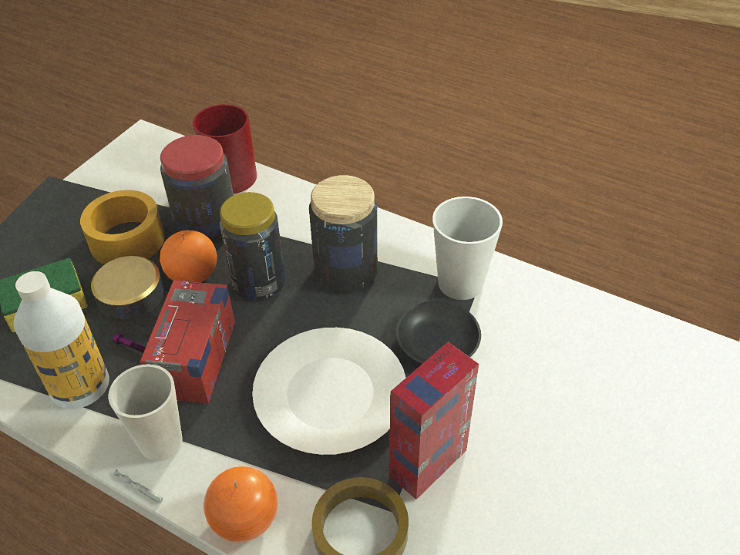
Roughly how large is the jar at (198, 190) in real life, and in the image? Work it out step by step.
Actual span ≈ 13.6 cm
Edges: (187, 135), (208, 237)
Span in the image = √((208 − 187)² + (237 − 135)²) = 104 px
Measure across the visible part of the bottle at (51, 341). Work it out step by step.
Actual span ≈ 6.8 cm
Edges: (27, 354), (87, 324)
Span in the image = √((87 − 27)² + (354 − 324)²) = 67 px
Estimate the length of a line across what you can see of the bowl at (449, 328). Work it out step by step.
Actual span ≈ 10.1 cm
Edges: (396, 336), (479, 325)
Span in the image = √((479 − 396)² + (336 − 325)²) = 84 px
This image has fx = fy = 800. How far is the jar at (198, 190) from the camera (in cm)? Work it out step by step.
Depth = focal length × actual span ÷ span in the image = 800 × 13.6 ÷ 104 = 104.6 cm
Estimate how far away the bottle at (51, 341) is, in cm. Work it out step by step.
Depth = focal length × actual span ÷ span in the image = 800 × 6.8 ÷ 67 = 81.2 cm
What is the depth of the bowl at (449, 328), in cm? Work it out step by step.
Depth = focal length × actual span ÷ span in the image = 800 × 10.1 ÷ 84 = 96.2 cm
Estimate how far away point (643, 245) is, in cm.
224.6
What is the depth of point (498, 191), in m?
2.413
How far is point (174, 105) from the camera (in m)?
2.742
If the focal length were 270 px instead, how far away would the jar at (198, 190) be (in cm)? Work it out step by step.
Depth = focal length × actual span ÷ span in the image = 270 × 13.6 ÷ 104 = 35.3 cm
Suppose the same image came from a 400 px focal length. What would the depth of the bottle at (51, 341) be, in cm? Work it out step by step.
Depth = focal length × actual span ÷ span in the image = 400 × 6.8 ÷ 67 = 40.6 cm
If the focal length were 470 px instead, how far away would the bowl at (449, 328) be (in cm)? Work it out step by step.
Depth = focal length × actual span ÷ span in the image = 470 × 10.1 ÷ 84 = 56.5 cm
